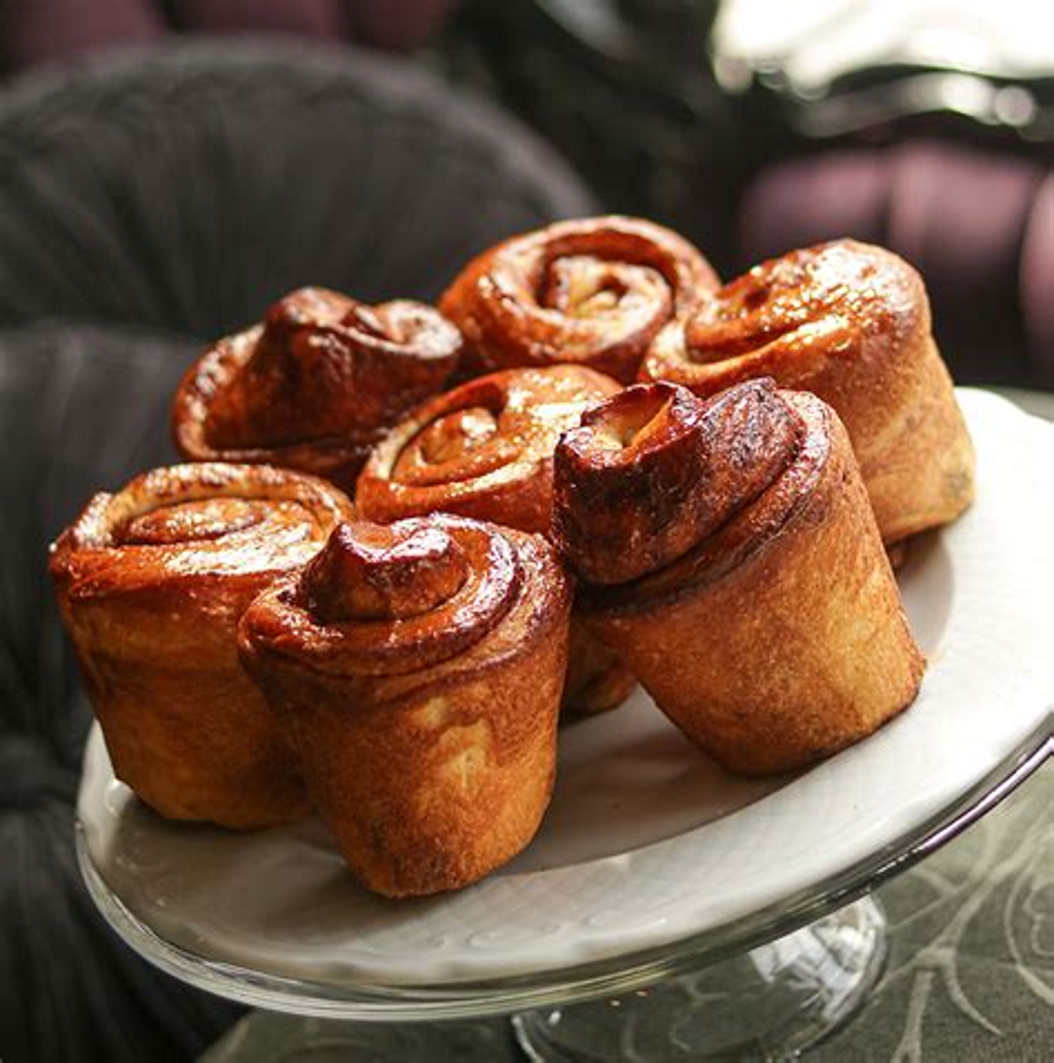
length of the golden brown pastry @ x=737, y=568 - 3.5 inches
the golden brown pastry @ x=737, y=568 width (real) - 2.5 inches
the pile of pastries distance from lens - 22.0 inches
